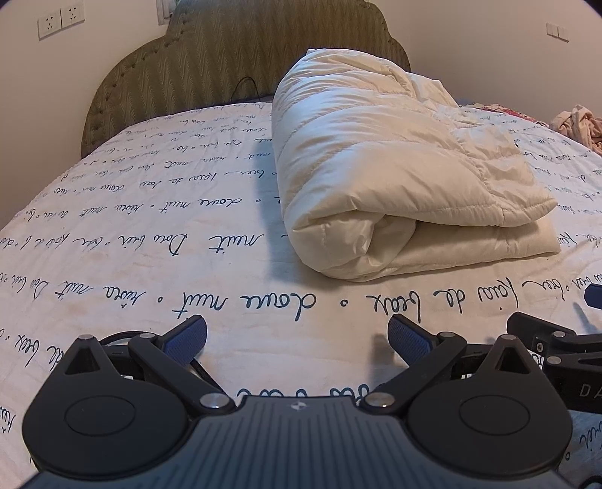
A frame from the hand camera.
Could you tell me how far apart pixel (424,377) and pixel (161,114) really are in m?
1.037 metres
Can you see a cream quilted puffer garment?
yes
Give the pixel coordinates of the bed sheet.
(151,233)
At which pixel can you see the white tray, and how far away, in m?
I don't see any white tray in this image.
